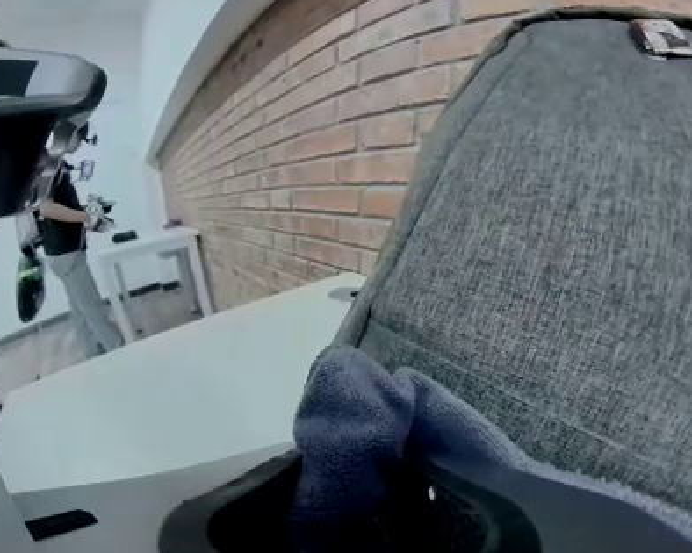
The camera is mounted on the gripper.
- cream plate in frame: No
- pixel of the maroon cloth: Can't see any maroon cloth
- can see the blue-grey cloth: Yes
